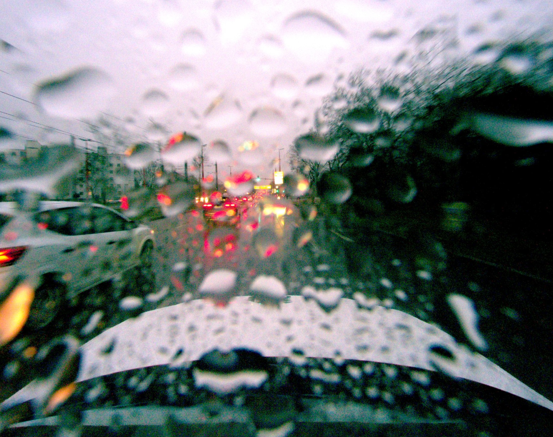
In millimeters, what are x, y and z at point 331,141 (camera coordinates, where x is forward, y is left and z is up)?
(21320, -4398, 6133)

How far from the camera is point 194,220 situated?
1353 centimetres

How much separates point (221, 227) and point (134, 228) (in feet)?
29.1

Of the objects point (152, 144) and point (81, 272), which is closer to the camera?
point (81, 272)

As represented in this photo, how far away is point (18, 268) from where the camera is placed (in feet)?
8.68

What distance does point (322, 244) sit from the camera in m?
8.59

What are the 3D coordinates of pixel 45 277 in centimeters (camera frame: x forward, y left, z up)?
(301, 264, -66)

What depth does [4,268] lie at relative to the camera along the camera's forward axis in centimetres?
251

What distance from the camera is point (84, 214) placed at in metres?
3.81

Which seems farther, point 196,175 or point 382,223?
point 196,175

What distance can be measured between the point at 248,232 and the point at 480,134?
13.9 meters

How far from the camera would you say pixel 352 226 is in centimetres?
1362

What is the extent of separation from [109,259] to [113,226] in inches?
22.3

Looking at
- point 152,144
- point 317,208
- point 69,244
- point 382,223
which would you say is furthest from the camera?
point 317,208

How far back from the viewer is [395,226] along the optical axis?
11.4 meters

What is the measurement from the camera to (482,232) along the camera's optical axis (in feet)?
30.1

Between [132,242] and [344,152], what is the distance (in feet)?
70.0

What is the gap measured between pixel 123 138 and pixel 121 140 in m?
0.28

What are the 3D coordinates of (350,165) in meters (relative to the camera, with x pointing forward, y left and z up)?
(26.21, -7.27, 5.20)

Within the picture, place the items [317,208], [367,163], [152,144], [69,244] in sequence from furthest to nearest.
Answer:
[317,208]
[367,163]
[152,144]
[69,244]

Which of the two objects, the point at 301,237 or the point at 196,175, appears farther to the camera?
the point at 301,237

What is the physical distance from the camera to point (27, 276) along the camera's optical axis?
277cm

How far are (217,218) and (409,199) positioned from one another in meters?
12.2
